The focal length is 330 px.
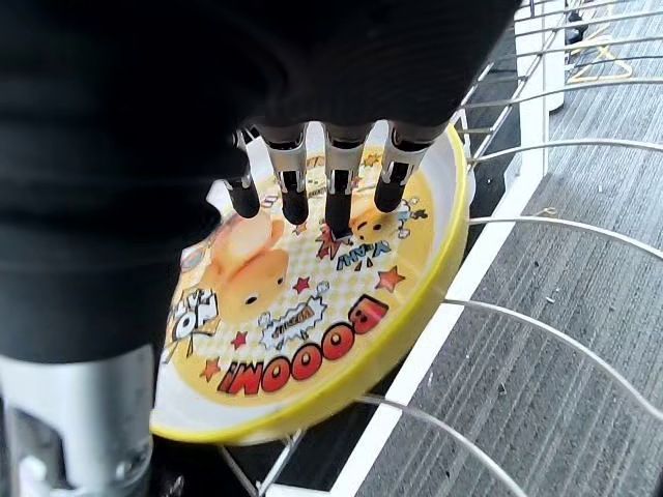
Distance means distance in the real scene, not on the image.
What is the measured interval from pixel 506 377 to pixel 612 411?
12.2 cm

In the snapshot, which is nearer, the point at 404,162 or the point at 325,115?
the point at 325,115

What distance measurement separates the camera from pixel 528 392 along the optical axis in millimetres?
464

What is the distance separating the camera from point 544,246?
566mm

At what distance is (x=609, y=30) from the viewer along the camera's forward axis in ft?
2.515

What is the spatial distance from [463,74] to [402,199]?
3.21 inches

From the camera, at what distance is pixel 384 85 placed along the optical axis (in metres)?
0.067

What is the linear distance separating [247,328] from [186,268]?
0.261 ft

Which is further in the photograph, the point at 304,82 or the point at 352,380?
the point at 352,380

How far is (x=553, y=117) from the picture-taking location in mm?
705

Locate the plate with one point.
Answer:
(310,310)

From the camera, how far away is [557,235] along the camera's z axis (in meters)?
0.566

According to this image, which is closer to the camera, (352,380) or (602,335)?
(352,380)

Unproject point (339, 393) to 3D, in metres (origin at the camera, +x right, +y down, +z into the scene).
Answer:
(0.008, 0.041, 0.107)

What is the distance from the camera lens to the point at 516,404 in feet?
1.521

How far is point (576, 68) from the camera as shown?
0.749 metres

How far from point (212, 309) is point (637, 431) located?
1.728 ft

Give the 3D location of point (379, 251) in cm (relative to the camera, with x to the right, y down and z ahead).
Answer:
(2.7, -0.7, 13.7)
